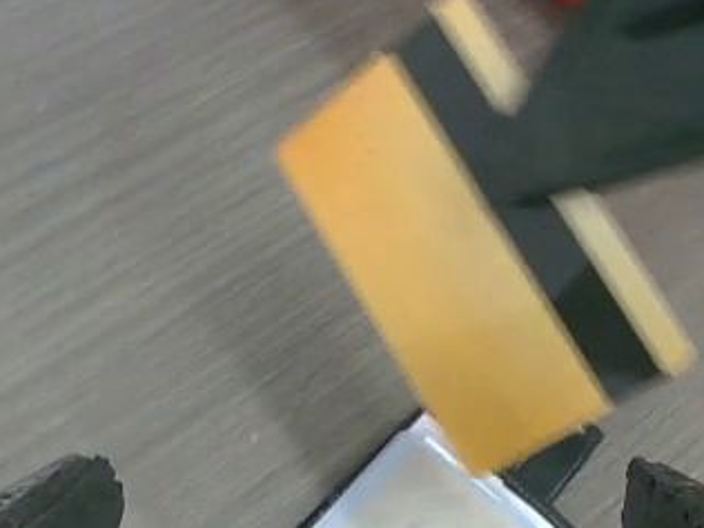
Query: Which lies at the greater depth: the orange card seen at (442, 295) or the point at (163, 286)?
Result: Farther: the point at (163, 286)
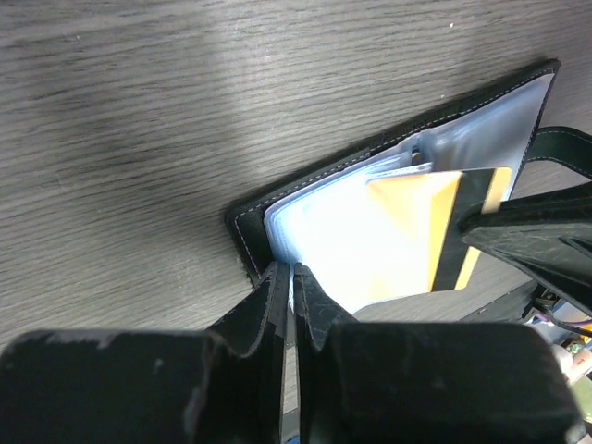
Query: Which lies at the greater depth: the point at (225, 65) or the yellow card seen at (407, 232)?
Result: Farther: the yellow card seen at (407, 232)
